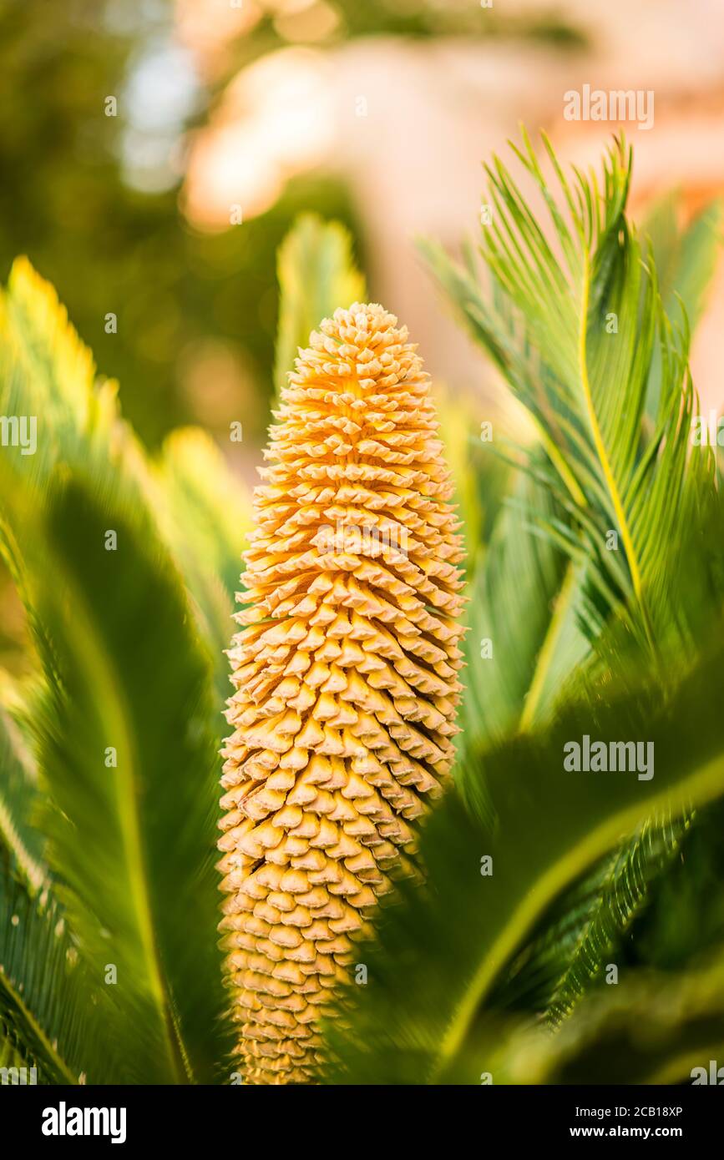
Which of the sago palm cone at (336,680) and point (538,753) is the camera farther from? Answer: The sago palm cone at (336,680).
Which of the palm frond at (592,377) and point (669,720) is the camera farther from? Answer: The palm frond at (592,377).
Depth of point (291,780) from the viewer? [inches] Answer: 33.2 inches.
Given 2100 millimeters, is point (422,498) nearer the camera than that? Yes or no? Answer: Yes.
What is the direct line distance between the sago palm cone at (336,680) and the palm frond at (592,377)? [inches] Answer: 9.8 inches.
